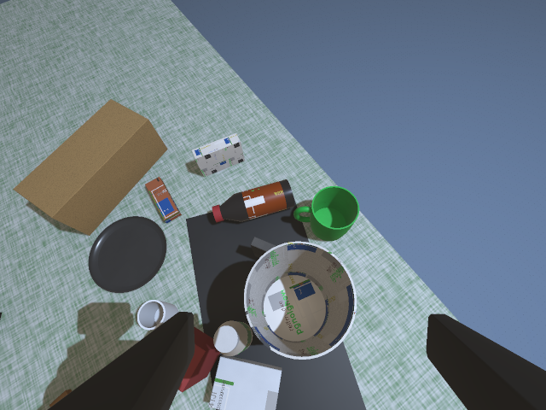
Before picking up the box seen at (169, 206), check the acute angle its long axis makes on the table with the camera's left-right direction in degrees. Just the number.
57
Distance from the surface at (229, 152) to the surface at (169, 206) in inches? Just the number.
6
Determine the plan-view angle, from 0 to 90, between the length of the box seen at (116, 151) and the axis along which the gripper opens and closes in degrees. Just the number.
59
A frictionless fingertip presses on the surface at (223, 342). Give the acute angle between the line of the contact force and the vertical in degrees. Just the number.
0
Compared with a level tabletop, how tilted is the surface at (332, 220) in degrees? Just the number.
0
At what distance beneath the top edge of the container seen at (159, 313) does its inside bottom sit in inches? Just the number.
2
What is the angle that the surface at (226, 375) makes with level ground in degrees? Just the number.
0
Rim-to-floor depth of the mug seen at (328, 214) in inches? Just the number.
3
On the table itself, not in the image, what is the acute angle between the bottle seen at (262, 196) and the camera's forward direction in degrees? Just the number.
78
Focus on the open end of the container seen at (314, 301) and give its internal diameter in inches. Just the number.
5
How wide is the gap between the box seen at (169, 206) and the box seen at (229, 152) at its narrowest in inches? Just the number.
3
